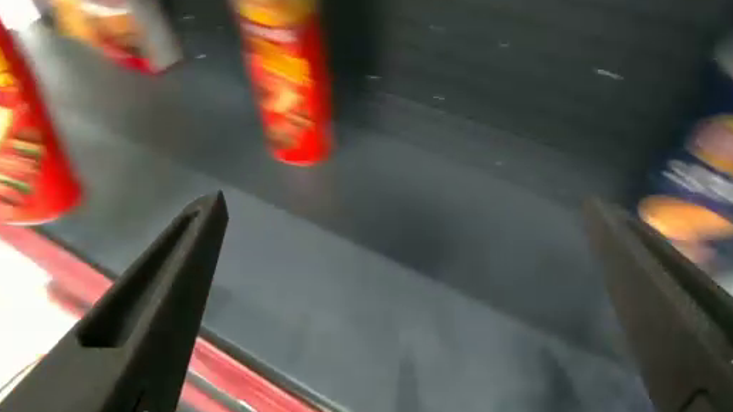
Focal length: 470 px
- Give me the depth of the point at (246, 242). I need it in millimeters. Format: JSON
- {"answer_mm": 432}
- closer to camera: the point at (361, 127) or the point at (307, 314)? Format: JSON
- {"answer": "point at (307, 314)"}
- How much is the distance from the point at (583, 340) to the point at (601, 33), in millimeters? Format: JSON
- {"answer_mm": 258}
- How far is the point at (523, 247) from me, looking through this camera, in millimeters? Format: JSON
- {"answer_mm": 420}
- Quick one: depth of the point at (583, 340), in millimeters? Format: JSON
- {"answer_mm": 364}
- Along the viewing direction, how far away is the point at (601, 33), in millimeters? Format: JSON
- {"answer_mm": 394}
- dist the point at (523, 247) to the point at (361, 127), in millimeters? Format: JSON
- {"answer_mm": 220}
